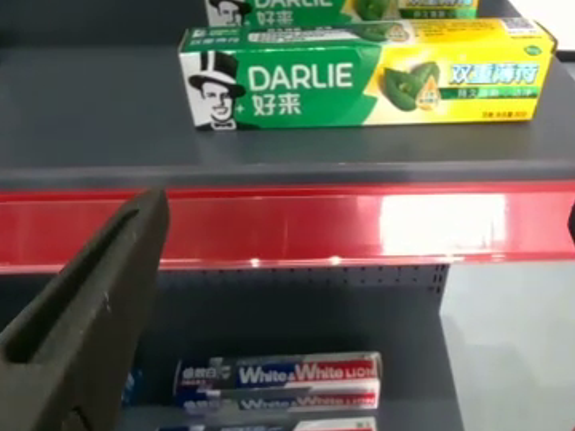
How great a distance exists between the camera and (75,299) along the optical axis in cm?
9.5

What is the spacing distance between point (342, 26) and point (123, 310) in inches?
8.64

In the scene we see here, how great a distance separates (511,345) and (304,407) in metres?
0.864

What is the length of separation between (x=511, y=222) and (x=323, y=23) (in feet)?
0.656

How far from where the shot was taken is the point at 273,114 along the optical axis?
28.2 centimetres

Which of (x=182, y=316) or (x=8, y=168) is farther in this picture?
(x=182, y=316)

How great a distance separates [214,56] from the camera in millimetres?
263

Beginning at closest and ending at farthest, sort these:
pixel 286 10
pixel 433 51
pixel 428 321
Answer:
pixel 433 51
pixel 286 10
pixel 428 321

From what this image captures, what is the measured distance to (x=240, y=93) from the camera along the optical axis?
27.5 cm

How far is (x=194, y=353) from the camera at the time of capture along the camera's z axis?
2.225 feet

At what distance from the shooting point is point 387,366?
643 mm

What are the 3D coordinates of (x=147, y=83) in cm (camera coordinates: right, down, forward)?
(-8.7, -8.4, 34.1)

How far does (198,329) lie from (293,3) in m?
0.468

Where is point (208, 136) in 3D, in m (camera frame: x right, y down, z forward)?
(-0.041, -0.043, 0.286)

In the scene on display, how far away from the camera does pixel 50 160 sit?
28.0 centimetres

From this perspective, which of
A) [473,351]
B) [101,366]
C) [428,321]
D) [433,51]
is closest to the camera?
[101,366]

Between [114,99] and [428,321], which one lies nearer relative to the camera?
[114,99]

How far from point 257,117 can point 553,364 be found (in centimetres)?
122.2

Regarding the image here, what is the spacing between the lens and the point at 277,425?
0.564 m

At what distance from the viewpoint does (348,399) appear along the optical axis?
591mm

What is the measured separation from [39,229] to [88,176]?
0.036m

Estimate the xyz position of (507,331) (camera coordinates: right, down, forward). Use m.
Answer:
(0.566, 0.297, 1.289)

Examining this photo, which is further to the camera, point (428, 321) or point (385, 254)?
point (428, 321)
